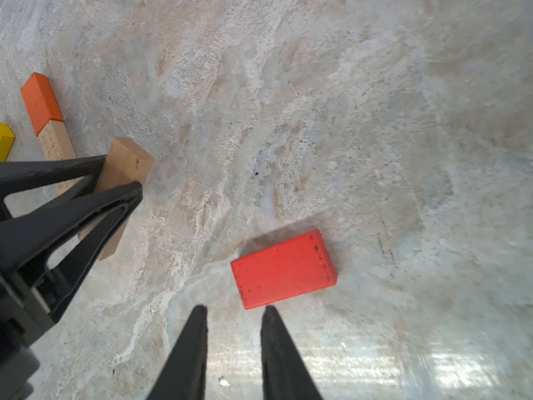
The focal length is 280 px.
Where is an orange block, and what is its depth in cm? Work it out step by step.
Pixel: (36, 92)
Edge pixels: (26, 107), (54, 96)
Apparent size = sqrt((54 - 26)**2 + (107 - 96)**2) = 30 px
Physical size ~ 3.2 cm
Distance from the camera = focal length * physical size / apparent size = 280 * 3.2 / 30 = 29.9 cm
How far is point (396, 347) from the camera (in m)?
0.155
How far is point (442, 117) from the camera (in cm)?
15.2
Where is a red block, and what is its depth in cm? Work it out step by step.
Pixel: (288, 270)
Edge pixels: (239, 290), (329, 255)
Apparent size = sqrt((329 - 239)**2 + (290 - 255)**2) = 97 px
Physical size ~ 6.2 cm
Distance from the camera = focal length * physical size / apparent size = 280 * 6.2 / 97 = 17.9 cm
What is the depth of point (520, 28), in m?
0.140
